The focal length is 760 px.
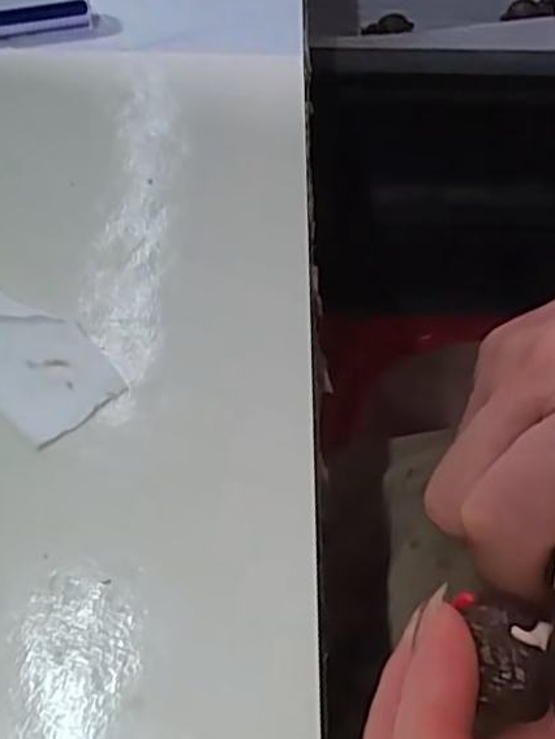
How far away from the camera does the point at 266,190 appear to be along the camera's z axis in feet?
0.909

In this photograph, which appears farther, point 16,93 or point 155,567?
point 16,93

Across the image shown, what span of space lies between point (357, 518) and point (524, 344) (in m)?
0.172

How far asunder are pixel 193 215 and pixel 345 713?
198 mm

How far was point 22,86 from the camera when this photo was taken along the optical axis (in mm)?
304

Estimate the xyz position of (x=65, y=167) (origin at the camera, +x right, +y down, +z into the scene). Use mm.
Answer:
(-83, -79, 300)

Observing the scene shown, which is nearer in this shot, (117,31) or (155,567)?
(155,567)

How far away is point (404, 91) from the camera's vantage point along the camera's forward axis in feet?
1.363

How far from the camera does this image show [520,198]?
0.507 metres

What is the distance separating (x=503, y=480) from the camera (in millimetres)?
171

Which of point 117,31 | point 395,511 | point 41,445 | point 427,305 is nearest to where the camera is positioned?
point 41,445

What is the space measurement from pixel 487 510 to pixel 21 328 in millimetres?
147

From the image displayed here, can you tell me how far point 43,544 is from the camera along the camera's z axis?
0.204 meters

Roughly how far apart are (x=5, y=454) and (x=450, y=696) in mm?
135

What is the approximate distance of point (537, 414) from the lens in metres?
0.182

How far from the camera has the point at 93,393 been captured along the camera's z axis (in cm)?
22.5

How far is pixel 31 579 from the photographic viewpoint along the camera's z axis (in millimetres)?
200

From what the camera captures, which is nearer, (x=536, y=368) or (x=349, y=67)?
(x=536, y=368)

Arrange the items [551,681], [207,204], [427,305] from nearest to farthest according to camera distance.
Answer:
[551,681]
[207,204]
[427,305]

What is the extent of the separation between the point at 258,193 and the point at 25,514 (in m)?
0.139

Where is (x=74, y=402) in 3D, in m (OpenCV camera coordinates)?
(-0.059, 0.010, 0.223)

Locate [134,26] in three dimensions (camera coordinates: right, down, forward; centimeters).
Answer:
(-5.8, -14.1, 31.4)

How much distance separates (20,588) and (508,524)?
0.124 metres
